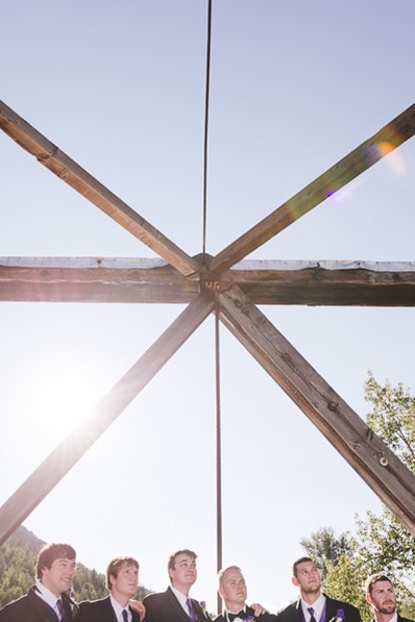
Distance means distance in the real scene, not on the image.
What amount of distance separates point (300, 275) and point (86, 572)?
782 cm

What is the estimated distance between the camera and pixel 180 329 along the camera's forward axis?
3.57 meters

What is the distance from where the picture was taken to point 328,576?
11412 millimetres

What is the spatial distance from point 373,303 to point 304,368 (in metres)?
0.99

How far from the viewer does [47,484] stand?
2.93 metres

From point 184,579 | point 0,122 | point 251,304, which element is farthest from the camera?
point 251,304

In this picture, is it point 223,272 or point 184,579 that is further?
point 223,272

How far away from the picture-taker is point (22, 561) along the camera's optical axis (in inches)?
309

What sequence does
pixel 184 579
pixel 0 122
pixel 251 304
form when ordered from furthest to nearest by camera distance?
pixel 251 304, pixel 184 579, pixel 0 122

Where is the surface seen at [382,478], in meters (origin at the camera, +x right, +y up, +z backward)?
(1.03, -0.99, -3.03)

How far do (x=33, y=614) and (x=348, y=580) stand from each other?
31.8ft

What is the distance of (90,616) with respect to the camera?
272 centimetres

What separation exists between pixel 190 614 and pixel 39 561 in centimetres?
91

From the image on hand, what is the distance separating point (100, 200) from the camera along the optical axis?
2867mm

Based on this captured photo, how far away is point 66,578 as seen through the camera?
2.71 metres

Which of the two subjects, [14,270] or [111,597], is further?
[14,270]

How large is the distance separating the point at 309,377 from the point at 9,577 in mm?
6521

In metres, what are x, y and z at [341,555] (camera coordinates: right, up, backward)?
(2.96, -5.41, -11.33)

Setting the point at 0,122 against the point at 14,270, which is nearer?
the point at 0,122

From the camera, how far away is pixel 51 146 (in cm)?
264

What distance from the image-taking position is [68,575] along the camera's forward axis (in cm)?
272

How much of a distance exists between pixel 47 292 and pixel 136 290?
67cm

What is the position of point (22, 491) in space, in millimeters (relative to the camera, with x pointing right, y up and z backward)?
(-1048, -1021, -2917)
